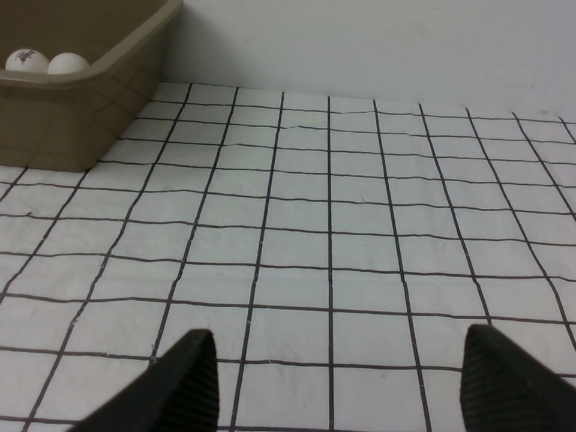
depth at the spot at column 431, row 52 - 54cm.
further back: the spot at column 300, row 42 or the spot at column 126, row 89 - The spot at column 300, row 42.
range to the spot at column 354, row 80 - 57cm.
range to the spot at column 196, row 58 - 58cm.
distance from camera to the spot at column 506, row 86 - 55cm.
depth at the spot at column 196, row 260 - 36cm.
